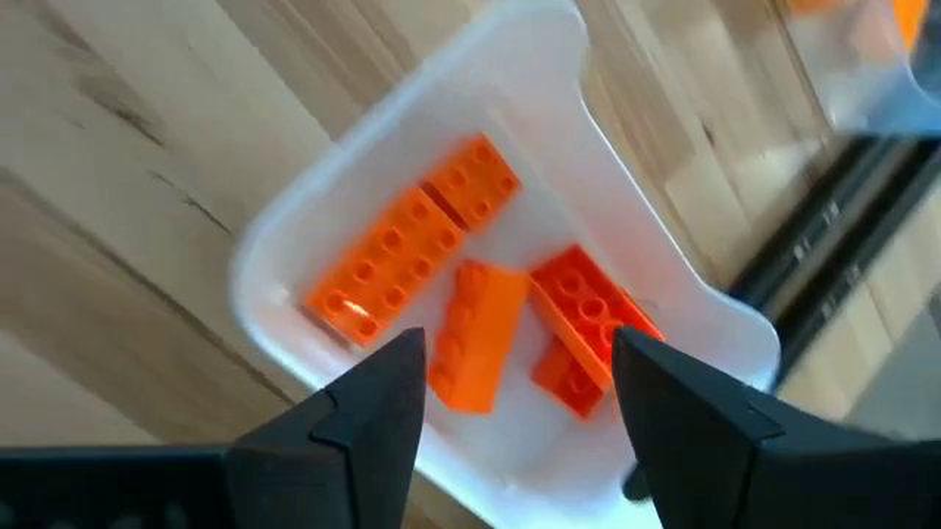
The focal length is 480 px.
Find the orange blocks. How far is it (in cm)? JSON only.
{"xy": [390, 256], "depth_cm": 19.0}
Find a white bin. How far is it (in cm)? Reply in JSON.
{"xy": [603, 193], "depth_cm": 24.1}
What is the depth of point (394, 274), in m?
0.192
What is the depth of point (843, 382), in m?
0.383
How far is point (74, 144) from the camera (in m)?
0.165
